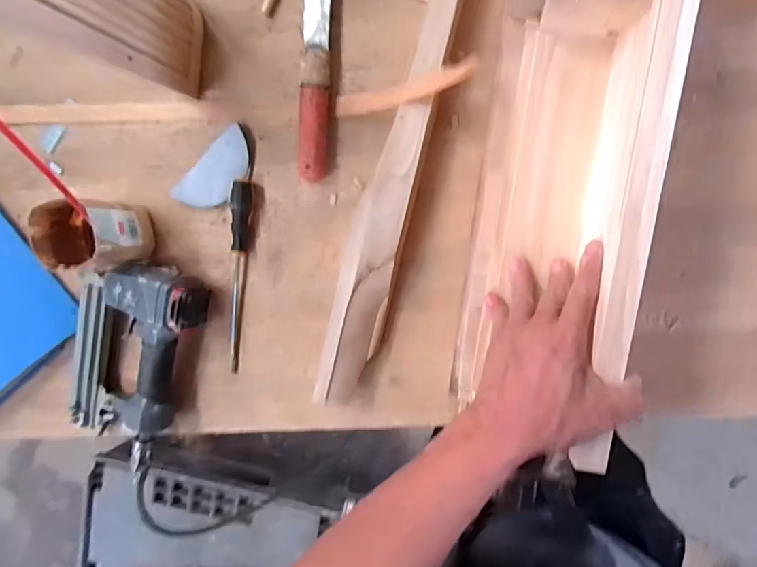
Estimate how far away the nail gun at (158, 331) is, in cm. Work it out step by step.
Endpoints: (169, 265), (132, 438)
Actual size ≈ 21.6 cm
Size in the image = √((169 - 132)² + (438 - 265)²) = 177 px
Focal length ≈ 480 px
Depth = focal length × actual size / size in the image = 480 × 21.6 / 177 = 58.6 cm
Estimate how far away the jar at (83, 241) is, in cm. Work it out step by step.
Endpoints: (26, 234), (155, 239)
Actual size ≈ 14.8 cm
Size in the image = √((155 - 26)² + (239 - 234)²) = 129 px
Depth = focal length × actual size / size in the image = 480 × 14.8 / 129 = 55.1 cm
